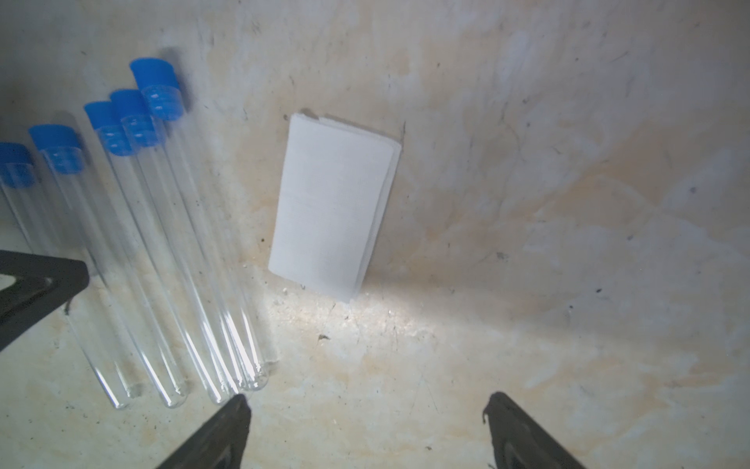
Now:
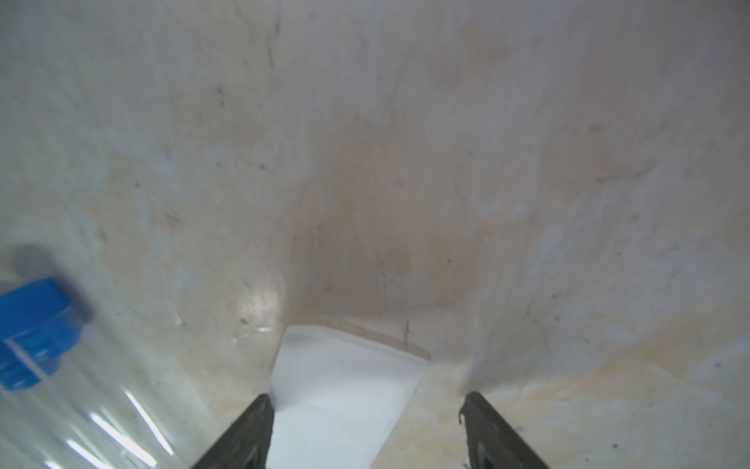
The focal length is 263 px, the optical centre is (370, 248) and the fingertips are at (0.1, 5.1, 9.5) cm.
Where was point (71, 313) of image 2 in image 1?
[179, 95]
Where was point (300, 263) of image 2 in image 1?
[330, 64]
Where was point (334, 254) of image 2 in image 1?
[355, 57]
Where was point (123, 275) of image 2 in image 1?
[217, 73]
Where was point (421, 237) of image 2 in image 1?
[418, 42]
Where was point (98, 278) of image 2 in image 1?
[201, 76]
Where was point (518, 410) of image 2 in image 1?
[498, 231]
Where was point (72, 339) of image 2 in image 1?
[176, 111]
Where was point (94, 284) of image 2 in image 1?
[198, 81]
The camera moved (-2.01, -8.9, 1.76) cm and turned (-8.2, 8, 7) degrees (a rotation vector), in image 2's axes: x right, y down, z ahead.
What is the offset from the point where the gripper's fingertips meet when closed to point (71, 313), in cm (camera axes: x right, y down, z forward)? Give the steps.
Match in image 1: (179, 95)
Lens distortion: small
Without the rotation = (179, 95) rotated by (8.2, -8, -7) degrees = (65, 47)
Shift in y = 47 - 313 = -266 px
Pixels from centre = 47 - 248 = -201 px
Depth = (focal length * move down - pixels from centre * move ahead) / shift = (263 * (-8.9) - (-201) * 1.76) / (-266) = (-2340.7 - (-353.76)) / (-266) = -1986.94 / (-266) = 7.5 cm
Right of the camera = (x - centre x) * depth / focal length = (71 - 370) * 7.5 / 263 = -8.5 cm
Down from the camera = (y - centre y) * depth / focal length = (313 - 248) * 7.5 / 263 = 1.9 cm
Offset = (right, down, depth) - fingertips = (-8.5, 1.9, 7.5) - (0.1, 5.1, 9.5) = (-8.6, -3.2, -2.0) cm
Would the fingertips close on that exact spot? no
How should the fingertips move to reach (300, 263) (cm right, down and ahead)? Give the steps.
Match in image 1: (330, 64)
Lens distortion: small
Without the rotation = (330, 64) rotated by (8.2, -8, -7) degrees = (255, 2)
Shift in y = 2 - 263 = -261 px
Pixels from centre = 2 - 248 = -246 px
Depth = (focal length * move down - pixels from centre * move ahead) / shift = (263 * (-8.9) - (-246) * 1.76) / (-261) = (-2340.7 - (-432.96)) / (-261) = -1907.74 / (-261) = 7.3 cm
Right of the camera = (x - centre x) * depth / focal length = (300 - 370) * 7.3 / 263 = -1.9 cm
Down from the camera = (y - centre y) * depth / focal length = (263 - 248) * 7.3 / 263 = 0.4 cm
Offset = (right, down, depth) - fingertips = (-1.9, 0.4, 7.3) - (0.1, 5.1, 9.5) = (-2.0, -4.7, -2.2) cm
Would the fingertips close on that exact spot? no
